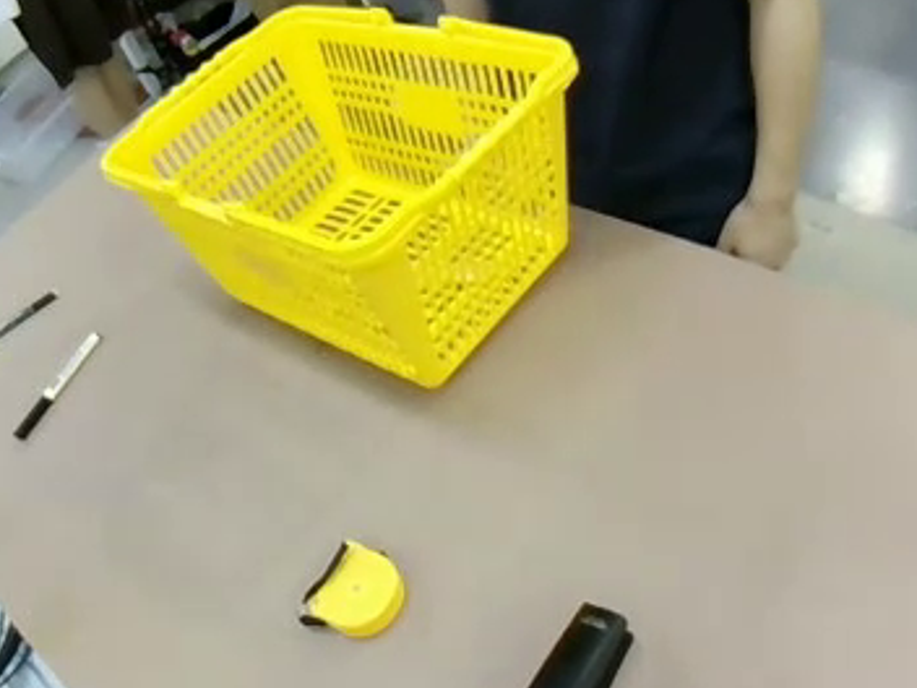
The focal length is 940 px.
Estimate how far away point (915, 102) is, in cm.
208.8
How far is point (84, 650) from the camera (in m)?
0.703
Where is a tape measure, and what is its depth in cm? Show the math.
Location: (355, 590)
Edges: (339, 632), (380, 550)
Apparent size = √((380 - 339)² + (632 - 550)²) = 92 px
Real size ≈ 6.2 cm
Depth = focal length · real size / apparent size = 940 · 6.2 / 92 = 63.3 cm
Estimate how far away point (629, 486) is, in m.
0.632
